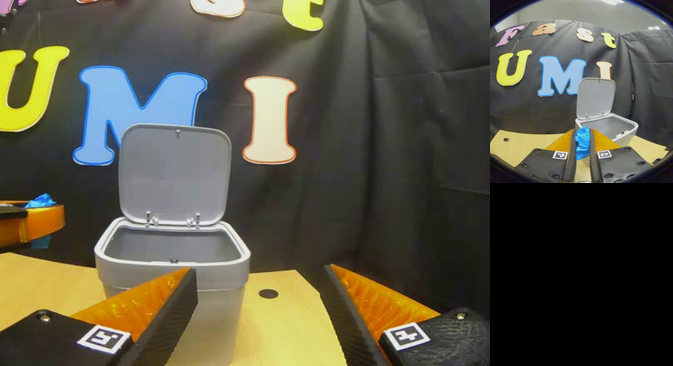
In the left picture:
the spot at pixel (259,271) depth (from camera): 85.7 cm.
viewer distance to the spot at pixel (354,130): 84.1 cm.
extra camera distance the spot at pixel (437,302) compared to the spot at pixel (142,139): 17.0 cm.
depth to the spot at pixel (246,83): 73.8 cm.
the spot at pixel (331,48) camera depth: 80.0 cm.
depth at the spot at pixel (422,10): 56.9 cm.
